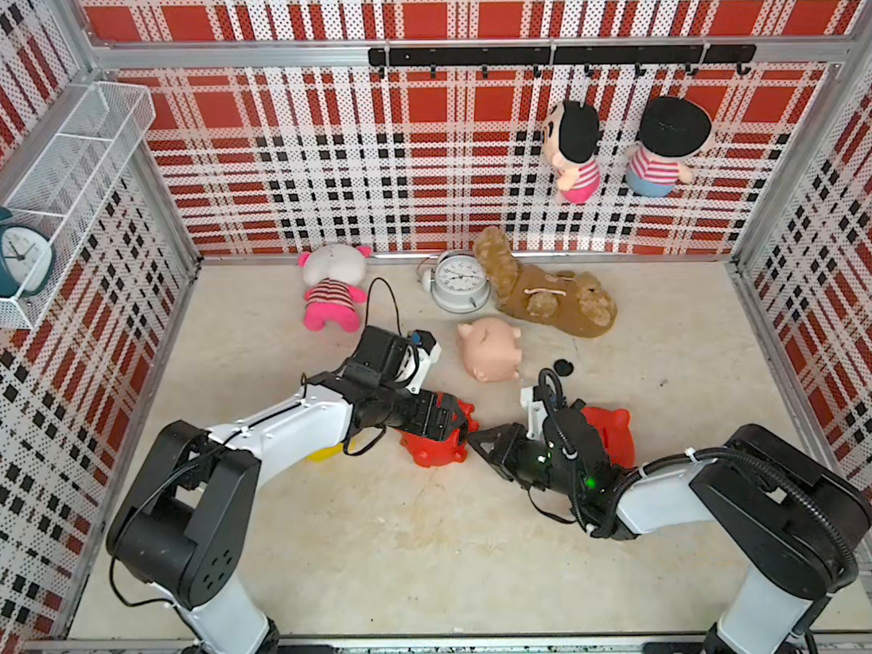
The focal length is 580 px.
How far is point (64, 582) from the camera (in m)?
0.863
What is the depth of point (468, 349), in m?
1.003
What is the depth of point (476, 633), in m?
0.784
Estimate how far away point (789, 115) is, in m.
1.024
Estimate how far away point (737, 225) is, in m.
1.221
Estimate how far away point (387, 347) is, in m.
0.743
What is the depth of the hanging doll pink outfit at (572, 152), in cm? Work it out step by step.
Physical size ~ 16.6 cm
Endpoints: (572, 101), (572, 202)
Size in pixels = 202 - 101 = 101 px
Depth = focal length * physical size / size in pixels = 580 * 16.6 / 101 = 95.3 cm
